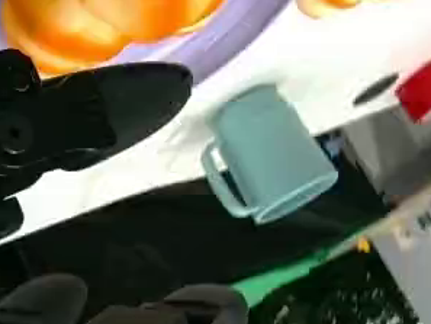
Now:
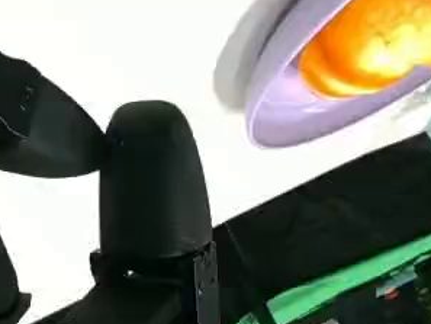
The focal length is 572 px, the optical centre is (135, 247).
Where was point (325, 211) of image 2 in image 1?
[132, 255]
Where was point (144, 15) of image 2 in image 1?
out of view
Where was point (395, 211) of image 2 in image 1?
[200, 260]
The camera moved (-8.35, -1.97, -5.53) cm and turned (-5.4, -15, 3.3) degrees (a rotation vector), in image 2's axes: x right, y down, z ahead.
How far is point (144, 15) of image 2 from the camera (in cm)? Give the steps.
In image 1: out of view, so can't triangulate
Depth: about 22.5 cm
